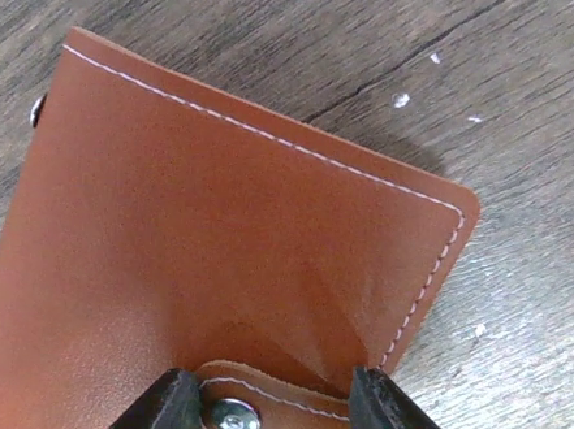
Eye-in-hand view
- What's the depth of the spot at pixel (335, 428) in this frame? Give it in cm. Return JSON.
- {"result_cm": 9.3}
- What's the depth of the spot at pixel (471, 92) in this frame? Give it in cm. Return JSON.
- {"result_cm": 9.3}
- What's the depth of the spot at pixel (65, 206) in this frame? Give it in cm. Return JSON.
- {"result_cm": 8.9}
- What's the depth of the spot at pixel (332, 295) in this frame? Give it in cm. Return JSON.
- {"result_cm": 8.8}
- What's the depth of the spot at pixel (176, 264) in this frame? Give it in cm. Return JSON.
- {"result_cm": 8.8}
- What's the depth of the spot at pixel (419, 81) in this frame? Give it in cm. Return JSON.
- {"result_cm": 9.3}
